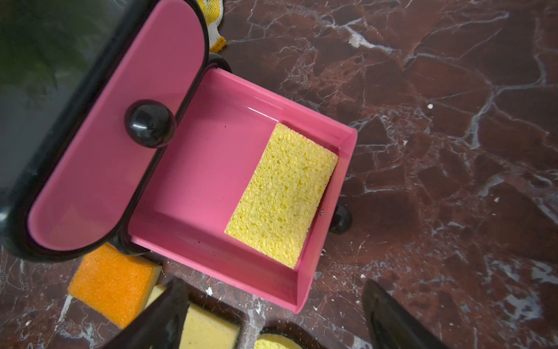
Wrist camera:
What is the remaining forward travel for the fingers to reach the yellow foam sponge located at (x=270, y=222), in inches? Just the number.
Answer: 3.7
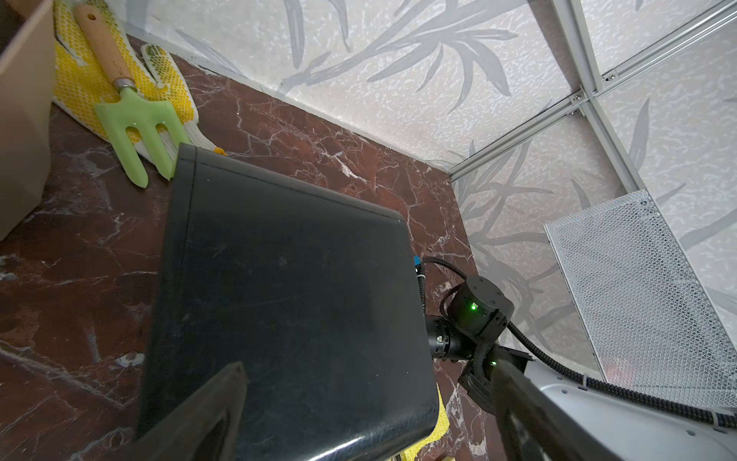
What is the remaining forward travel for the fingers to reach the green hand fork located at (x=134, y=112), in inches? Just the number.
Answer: 9.6
